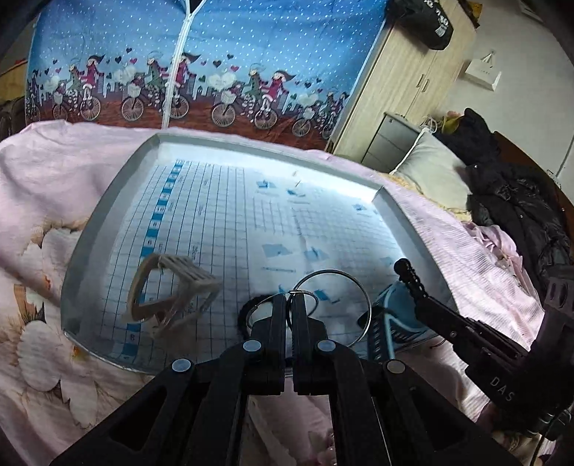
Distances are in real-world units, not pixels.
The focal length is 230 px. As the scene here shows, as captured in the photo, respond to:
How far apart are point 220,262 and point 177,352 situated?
0.078 meters

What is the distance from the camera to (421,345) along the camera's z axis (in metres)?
0.172

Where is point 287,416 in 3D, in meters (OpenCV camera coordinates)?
(0.001, 0.115, 0.107)

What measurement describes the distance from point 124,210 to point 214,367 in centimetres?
16.9

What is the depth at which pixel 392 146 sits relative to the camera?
1.029m

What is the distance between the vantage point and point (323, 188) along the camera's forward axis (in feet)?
1.054

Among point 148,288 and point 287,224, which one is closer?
point 148,288

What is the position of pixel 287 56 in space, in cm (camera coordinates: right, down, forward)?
(0.2, -65.4, 65.2)

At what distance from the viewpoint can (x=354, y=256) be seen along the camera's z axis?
0.238 meters

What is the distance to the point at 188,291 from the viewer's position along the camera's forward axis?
10.3 cm

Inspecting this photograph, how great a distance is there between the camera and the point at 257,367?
2.61 inches

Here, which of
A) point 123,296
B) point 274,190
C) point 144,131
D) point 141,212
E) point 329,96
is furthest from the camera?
point 329,96

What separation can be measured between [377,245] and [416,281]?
12.1cm

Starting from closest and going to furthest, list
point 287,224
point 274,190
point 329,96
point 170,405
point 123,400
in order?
point 170,405
point 123,400
point 287,224
point 274,190
point 329,96

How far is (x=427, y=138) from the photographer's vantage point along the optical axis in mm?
750

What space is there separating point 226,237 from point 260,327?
11.6 cm

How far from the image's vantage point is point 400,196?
0.451 meters

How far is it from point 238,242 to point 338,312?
104mm

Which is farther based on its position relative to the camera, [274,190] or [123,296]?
[274,190]

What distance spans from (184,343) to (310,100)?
3.158ft

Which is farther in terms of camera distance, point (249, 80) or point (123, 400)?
point (249, 80)

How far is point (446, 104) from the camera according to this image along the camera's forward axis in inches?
40.93

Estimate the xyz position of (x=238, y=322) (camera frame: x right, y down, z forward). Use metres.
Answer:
(-0.033, 0.061, 0.144)
